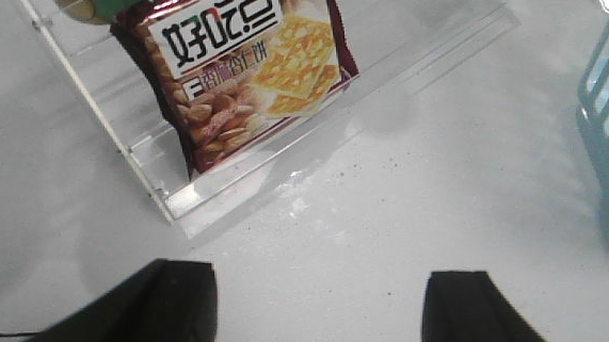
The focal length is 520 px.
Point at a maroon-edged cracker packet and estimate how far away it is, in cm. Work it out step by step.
Position in the image: (240, 50)
Edges: (156, 95), (334, 2)
Apparent span = √((334 - 156)² + (95 - 2)²) = 201 px
True span ≈ 13.6 cm
Depth = focal length · true span / apparent span = 520 · 13.6 / 201 = 35.2 cm
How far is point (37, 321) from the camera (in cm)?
33.3
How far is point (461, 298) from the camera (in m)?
0.10
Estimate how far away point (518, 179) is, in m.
0.38
